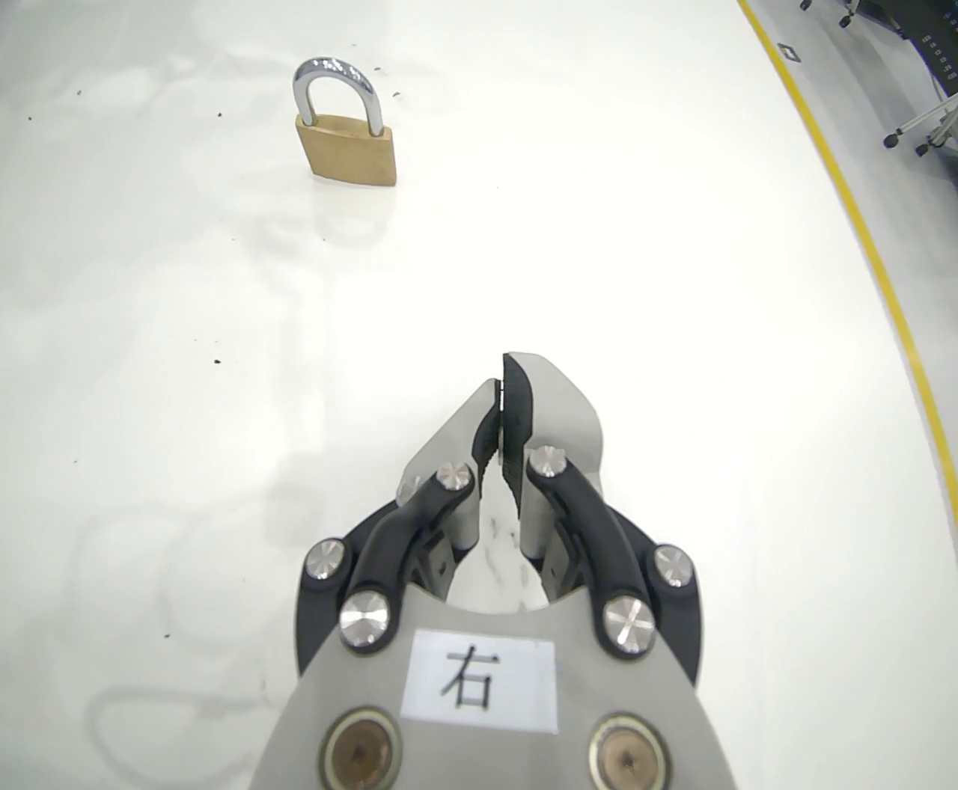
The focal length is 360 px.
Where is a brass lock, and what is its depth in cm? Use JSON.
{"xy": [349, 154], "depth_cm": 17.8}
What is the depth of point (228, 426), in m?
0.15
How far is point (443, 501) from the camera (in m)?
0.08
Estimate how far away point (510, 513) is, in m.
0.16
